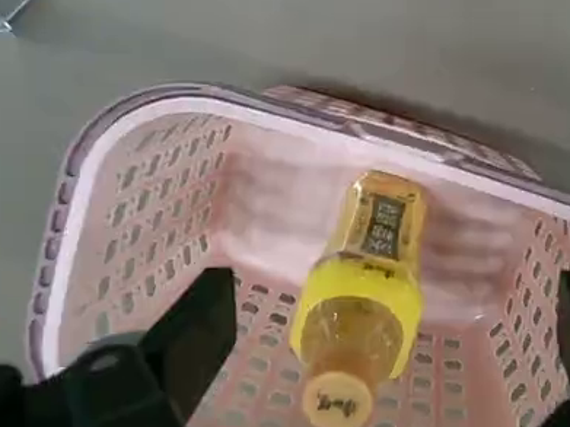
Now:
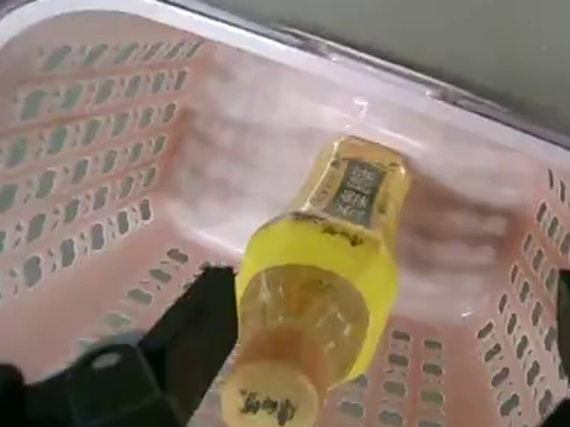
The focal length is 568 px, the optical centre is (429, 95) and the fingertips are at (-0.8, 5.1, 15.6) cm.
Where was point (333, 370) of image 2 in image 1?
[379, 374]
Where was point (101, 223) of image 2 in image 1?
[172, 258]
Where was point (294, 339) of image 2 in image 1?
[349, 353]
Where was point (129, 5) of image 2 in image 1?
[205, 107]
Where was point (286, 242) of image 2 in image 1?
[336, 278]
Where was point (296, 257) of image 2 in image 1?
[345, 290]
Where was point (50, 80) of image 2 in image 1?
[140, 157]
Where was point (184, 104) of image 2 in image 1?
[230, 151]
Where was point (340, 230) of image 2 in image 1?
[376, 266]
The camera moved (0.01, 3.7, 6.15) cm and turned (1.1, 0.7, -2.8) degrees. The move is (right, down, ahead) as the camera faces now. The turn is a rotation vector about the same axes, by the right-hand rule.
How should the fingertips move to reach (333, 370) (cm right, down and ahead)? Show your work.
In image 1: (379, 374)
Lens distortion: small
Corrected for the turn = (379, 374) rotated by (-1.1, -0.7, 2.8) degrees = (357, 385)
Shift in x = 357 − 333 = 24 px
Pixels from centre = 357 − 429 = -72 px
Depth = (focal length × move right − pixels from centre × move ahead) / shift = (568 × 0.01 − (-72) × 6.15) / 24 = (5.68 − (-442.8)) / 24 = 448.48 / 24 = 18.7 cm
Right of the camera ≈ -3.2 cm
Down from the camera ≈ 9.2 cm
From the fingertips = (right, down, depth) − fingertips = (-3.2, 9.2, 18.7) − (-0.8, 5.1, 15.6) = (-2.4, 4.1, 3.1) cm
Between the fingers? no
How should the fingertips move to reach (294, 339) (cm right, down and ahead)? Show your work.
In image 1: (349, 353)
Lens distortion: small
Corrected for the turn = (349, 353) rotated by (-1.1, -0.7, 2.8) degrees = (328, 362)
Shift in x = 328 − 294 = 34 px
Pixels from centre = 328 − 429 = -101 px
Depth = (focal length × move right − pixels from centre × move ahead) / shift = (568 × 0.01 − (-101) × 6.15) / 34 = (5.68 − (-621.15)) / 34 = 626.83 / 34 = 18.4 cm
Right of the camera = (x − centre x) × depth / focal length = (294 − 429) × 18.4 / 568 = -4.4 cm
Down from the camera = (y − centre y) × depth / focal length = (339 − 95) × 18.4 / 568 = 7.9 cm
From the fingertips = (right, down, depth) − fingertips = (-4.4, 7.9, 18.4) − (-0.8, 5.1, 15.6) = (-3.6, 2.8, 2.8) cm
Between the fingers? no
